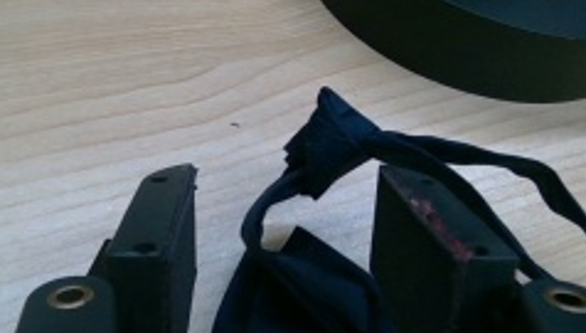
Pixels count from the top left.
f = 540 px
Query: How much more distant from the viewpoint is point (550, 1) than point (217, 25)? Round it.
Result: From the camera, point (550, 1) is more distant than point (217, 25) by 4 cm.
Query: How much farther off is point (43, 53) than point (464, 287)? Round it.
Result: Point (43, 53) sits deeper in the scene than point (464, 287), by 10 cm.
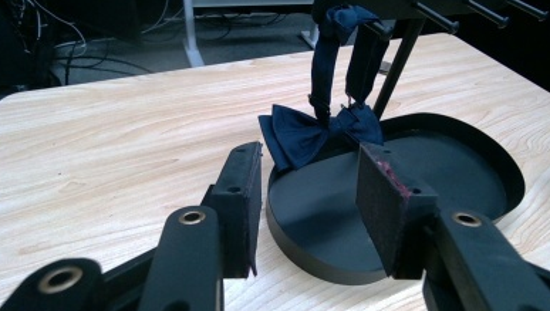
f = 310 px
Query: How much farther off is point (155, 71) than point (405, 48)? Round it.
Result: Point (155, 71) sits deeper in the scene than point (405, 48), by 124 cm.
